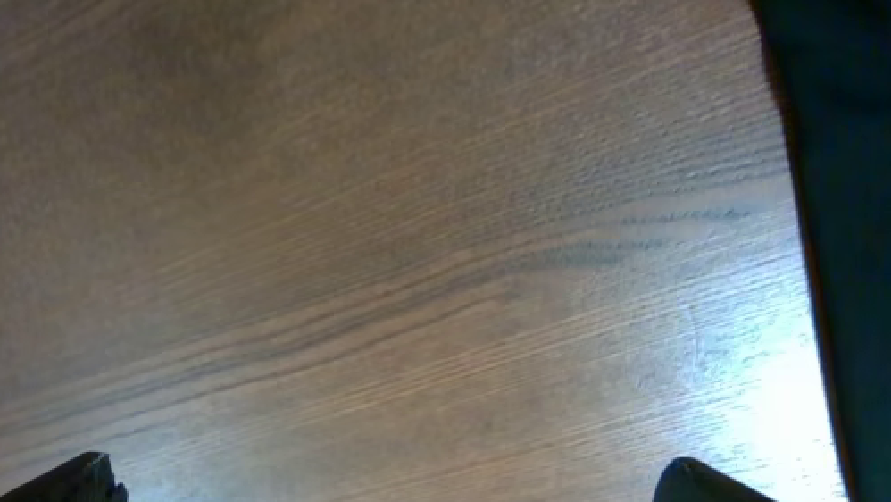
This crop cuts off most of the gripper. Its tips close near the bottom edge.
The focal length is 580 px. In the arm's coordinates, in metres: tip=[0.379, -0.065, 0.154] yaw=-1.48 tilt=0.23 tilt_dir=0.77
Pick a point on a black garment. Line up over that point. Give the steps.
Black garment: pixel (857, 13)
Where the gripper would land: (443, 261)
Error right in the image: about 0.140 m
Error up in the image: about 0.096 m
Image right, in the arm's axes = (cos(yaw), sin(yaw)) = (cos(-1.48), sin(-1.48)) = (0.091, -0.996)
Image up, in the arm's axes = (-sin(yaw), cos(yaw)) = (0.996, 0.091)
Move = error right * image right + error up * image up = 0.140 * (0.091, -0.996) + 0.096 * (0.996, 0.091) = (0.108, -0.131) m
New position = tip + move = (0.379, -0.065) + (0.108, -0.131) = (0.487, -0.196) m
Length of the move = sqrt(0.108^2 + (-0.131)^2) = 0.170 m
Lined up already (within 0.02 m)? 0.170 >= 0.02, so no
